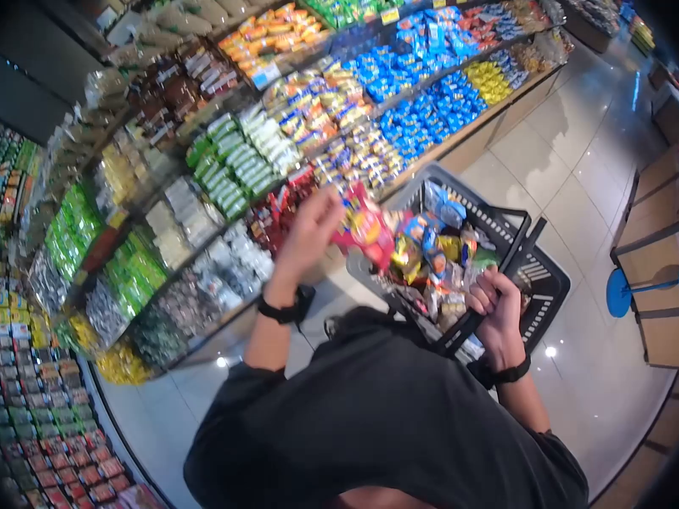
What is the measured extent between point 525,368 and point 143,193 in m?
1.060

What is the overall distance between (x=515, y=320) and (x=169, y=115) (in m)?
0.842

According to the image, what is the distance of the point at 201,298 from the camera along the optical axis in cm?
98.2

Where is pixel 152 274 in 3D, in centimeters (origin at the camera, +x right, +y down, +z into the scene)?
(-64.7, 6.9, 73.9)

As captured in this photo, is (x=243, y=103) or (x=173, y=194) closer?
(x=243, y=103)

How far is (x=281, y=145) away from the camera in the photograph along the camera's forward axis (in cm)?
69.5

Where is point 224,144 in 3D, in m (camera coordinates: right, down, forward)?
(-0.335, -0.328, 0.671)

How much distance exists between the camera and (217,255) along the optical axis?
0.917 metres

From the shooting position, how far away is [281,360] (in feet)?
1.348

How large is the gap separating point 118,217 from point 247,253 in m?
0.489

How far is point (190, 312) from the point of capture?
0.949 m

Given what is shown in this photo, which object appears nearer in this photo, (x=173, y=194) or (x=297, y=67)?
(x=297, y=67)

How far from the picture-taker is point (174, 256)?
75.4cm

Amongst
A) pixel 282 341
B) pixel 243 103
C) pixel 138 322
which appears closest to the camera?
pixel 282 341

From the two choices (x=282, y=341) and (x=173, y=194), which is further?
(x=173, y=194)

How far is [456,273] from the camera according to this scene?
0.603 metres

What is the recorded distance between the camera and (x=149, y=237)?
74.6cm

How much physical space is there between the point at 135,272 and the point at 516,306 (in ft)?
3.485

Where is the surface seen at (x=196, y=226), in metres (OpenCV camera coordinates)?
(-0.466, -0.092, 0.759)

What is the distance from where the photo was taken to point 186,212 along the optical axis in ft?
2.477

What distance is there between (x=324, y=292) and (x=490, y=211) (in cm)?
119.3

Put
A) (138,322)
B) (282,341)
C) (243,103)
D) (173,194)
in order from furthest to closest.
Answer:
(138,322)
(173,194)
(243,103)
(282,341)

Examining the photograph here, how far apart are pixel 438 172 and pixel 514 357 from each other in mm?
425
